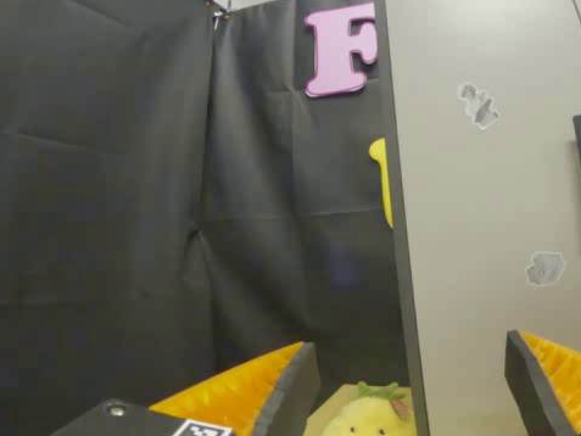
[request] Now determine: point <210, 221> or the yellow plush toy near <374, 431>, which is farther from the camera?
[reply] point <210, 221>
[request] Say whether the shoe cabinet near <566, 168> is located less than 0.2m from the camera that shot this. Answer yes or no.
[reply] no
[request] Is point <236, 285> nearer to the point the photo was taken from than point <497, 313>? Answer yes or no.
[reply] no
